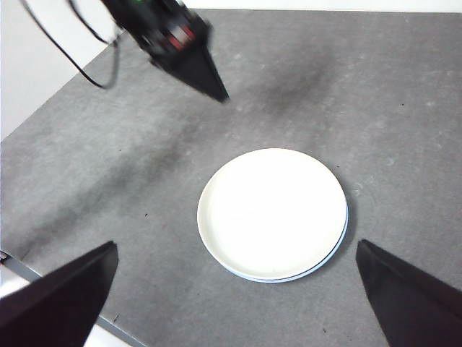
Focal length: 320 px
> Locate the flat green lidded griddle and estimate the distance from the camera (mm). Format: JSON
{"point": null, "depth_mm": null}
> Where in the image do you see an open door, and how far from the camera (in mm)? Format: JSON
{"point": null, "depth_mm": null}
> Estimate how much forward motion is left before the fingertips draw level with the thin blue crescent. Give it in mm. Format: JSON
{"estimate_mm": 215}
